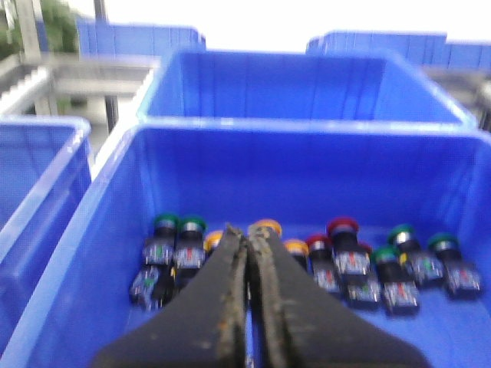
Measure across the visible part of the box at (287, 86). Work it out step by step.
Actual span ≈ 43.3 cm
Opposite edges: (151, 85), (441, 89)
Span in pixels = √((441 − 151)² + (89 − 85)²) = 290 px
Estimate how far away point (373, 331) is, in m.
0.068
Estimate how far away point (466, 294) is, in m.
0.429
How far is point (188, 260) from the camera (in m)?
0.437
